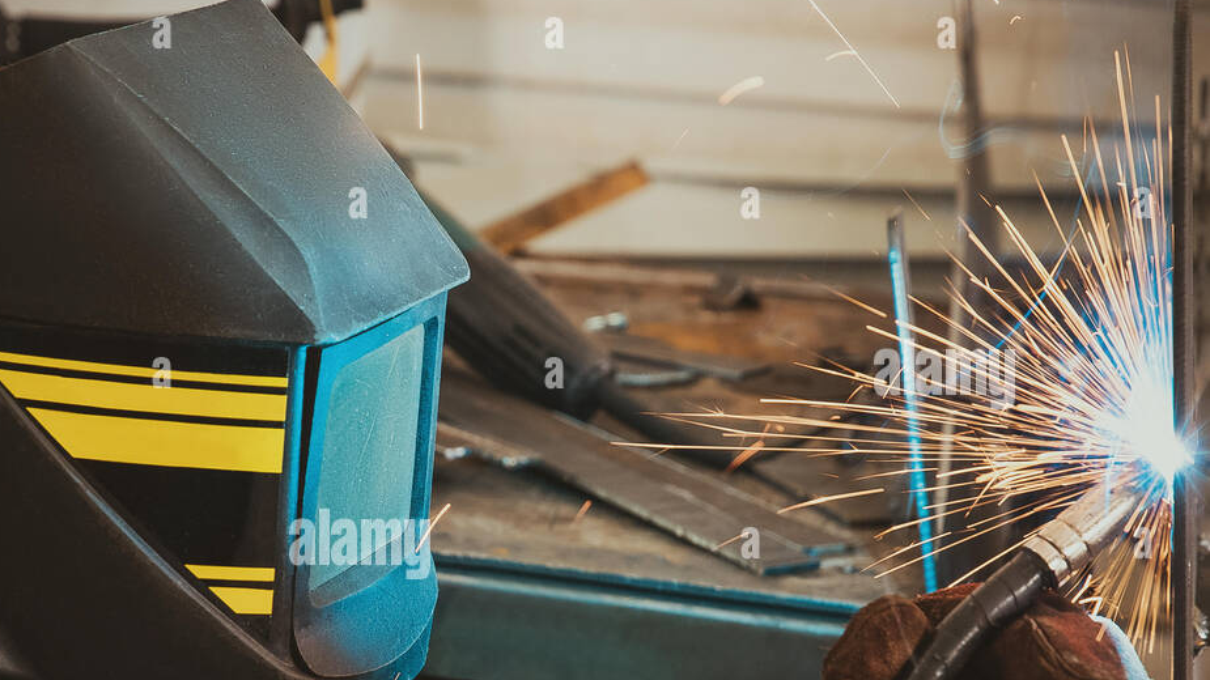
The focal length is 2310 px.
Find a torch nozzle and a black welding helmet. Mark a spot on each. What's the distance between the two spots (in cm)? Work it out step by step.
Torch nozzle: pixel (1086, 527), depth ≈ 87.2 cm
Black welding helmet: pixel (119, 454), depth ≈ 81.7 cm
Gap in the image plane ≈ 36.0 cm
Depth gap = 87.2 − 81.7 = 5.5 cm
Distance = √(gap in the image plane² + depth gap²) = √(36.0² + 5.5²) = 36.4 cm
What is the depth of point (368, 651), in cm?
86.6
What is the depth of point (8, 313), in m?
0.805
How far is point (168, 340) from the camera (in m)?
0.807
